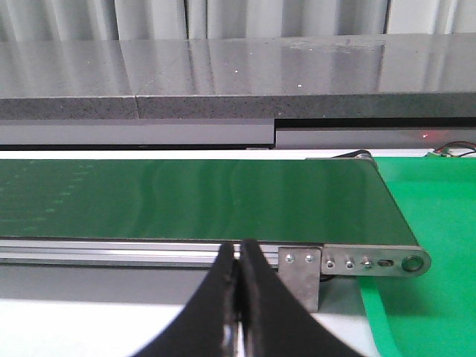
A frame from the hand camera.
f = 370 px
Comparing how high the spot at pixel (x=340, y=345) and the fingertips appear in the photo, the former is lower.
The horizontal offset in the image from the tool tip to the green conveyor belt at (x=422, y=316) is 15 cm to the right.
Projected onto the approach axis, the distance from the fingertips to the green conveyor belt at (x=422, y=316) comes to 15 cm.
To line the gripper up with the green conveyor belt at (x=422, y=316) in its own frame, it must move 15 cm down.
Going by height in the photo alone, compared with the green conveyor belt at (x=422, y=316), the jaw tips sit higher.
